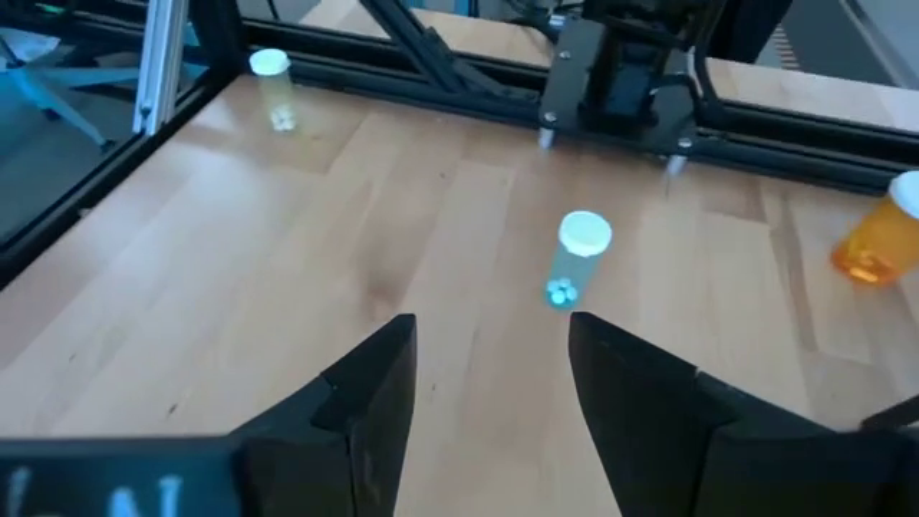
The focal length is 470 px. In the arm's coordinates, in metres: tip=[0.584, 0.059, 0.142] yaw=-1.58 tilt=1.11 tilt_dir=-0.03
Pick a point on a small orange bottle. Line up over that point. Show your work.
Small orange bottle: at (876, 253)
Spot straight below the gripper: (470, 503)
Error right in the picture ≈ 0.265 m
Error up in the picture ≈ 0.142 m
Picture right, in the arm's axes = (cos(yaw), sin(yaw)) = (cos(-1.58), sin(-1.58)) = (-0.009, -1.000)
Picture up, in the arm's axes = (-sin(yaw), cos(yaw)) = (1.000, -0.009)
Move = error right * picture right + error up * picture up = 0.265 * (-0.009, -1.000) + 0.142 * (1.000, -0.009) = (0.140, -0.266) m
Goal = tip + move = (0.584, 0.059) + (0.140, -0.266) = (0.724, -0.207) m
Distance to move = sqrt(0.140^2 + (-0.266)^2) = 0.301 m
Lined up to begin with (within 0.02 m)? 0.301 >= 0.02, so no
